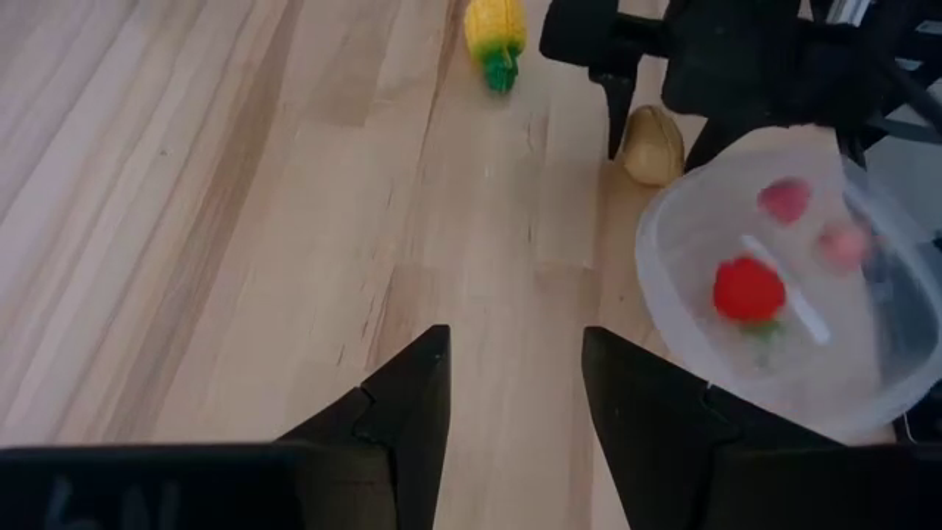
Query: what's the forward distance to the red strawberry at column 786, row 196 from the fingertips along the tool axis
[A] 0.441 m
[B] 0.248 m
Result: [B]
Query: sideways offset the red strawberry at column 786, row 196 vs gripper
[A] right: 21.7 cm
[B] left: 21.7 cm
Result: [A]
